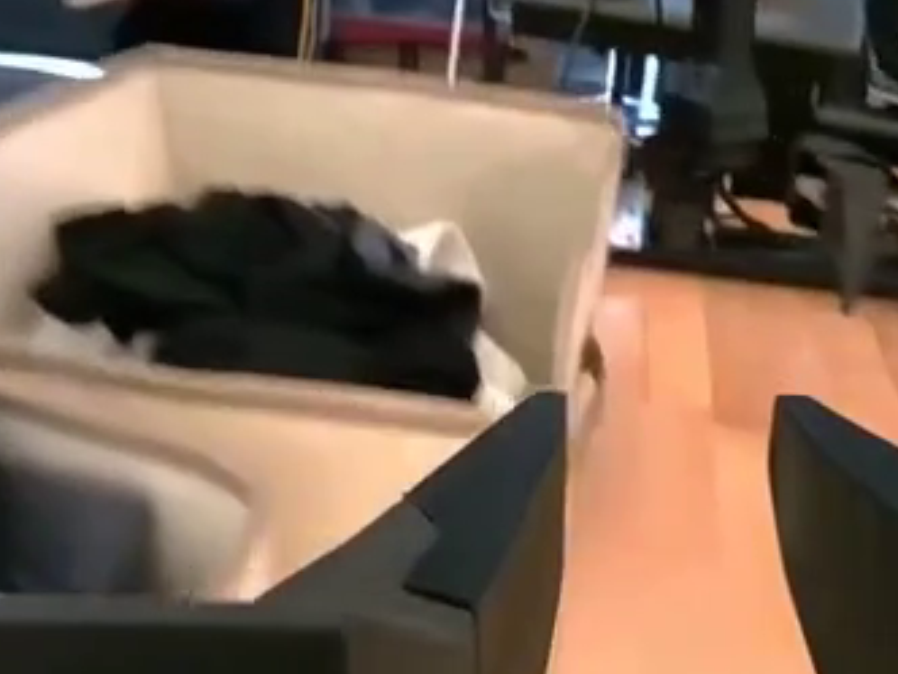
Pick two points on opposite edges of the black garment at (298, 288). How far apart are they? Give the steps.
Real size ~ 18.0 cm
Edge pixels: (61, 262), (480, 309)
Size in pixels = sqrt((480 - 61)**2 + (309 - 262)**2) = 422 px
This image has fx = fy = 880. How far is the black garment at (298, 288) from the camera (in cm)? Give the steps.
Distance = focal length * real size / size in pixels = 880 * 18.0 / 422 = 37.5 cm
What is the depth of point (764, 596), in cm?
45.8
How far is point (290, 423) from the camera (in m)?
0.25
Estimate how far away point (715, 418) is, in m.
0.58
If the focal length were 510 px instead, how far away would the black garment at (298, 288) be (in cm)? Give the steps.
Distance = focal length * real size / size in pixels = 510 * 18.0 / 422 = 21.8 cm
